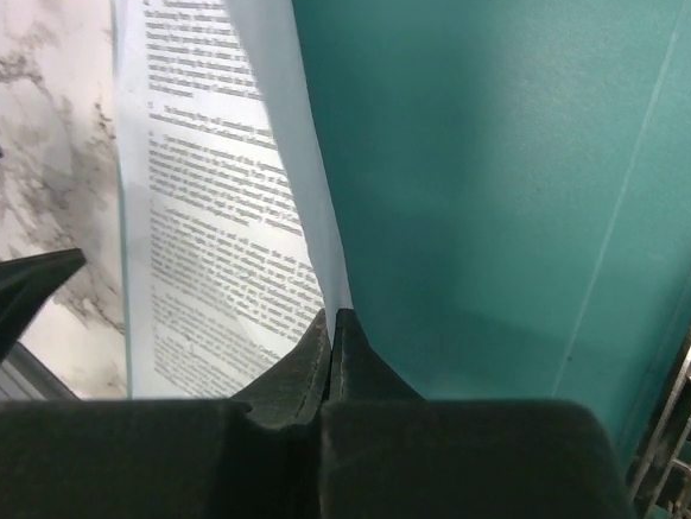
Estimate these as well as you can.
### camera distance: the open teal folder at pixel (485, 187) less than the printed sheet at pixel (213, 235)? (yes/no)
yes

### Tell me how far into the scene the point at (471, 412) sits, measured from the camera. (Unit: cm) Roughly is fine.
It's about 3 centimeters away.

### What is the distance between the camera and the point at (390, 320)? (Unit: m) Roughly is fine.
Maybe 0.17 meters.

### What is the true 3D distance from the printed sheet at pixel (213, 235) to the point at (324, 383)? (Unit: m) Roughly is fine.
Straight line: 0.14 meters.

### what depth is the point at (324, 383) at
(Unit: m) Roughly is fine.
Looks like 0.09 meters.

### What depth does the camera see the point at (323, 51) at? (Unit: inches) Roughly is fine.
About 6 inches.

